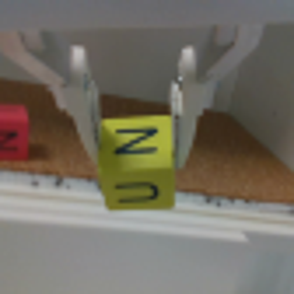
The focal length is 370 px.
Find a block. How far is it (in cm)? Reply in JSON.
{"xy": [134, 169], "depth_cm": 16.7}
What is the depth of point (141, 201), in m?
0.187
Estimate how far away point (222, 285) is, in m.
0.282
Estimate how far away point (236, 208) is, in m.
0.301
